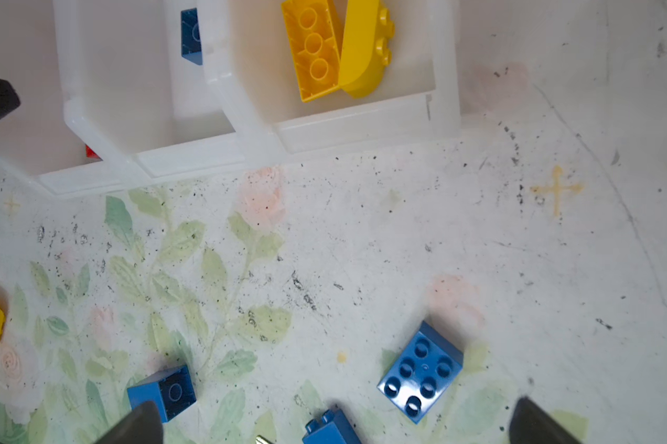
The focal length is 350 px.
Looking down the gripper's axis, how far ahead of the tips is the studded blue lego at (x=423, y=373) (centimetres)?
9.1 centimetres
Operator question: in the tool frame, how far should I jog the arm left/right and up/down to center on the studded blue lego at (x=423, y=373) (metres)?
Right by 0.053 metres; down by 0.091 metres
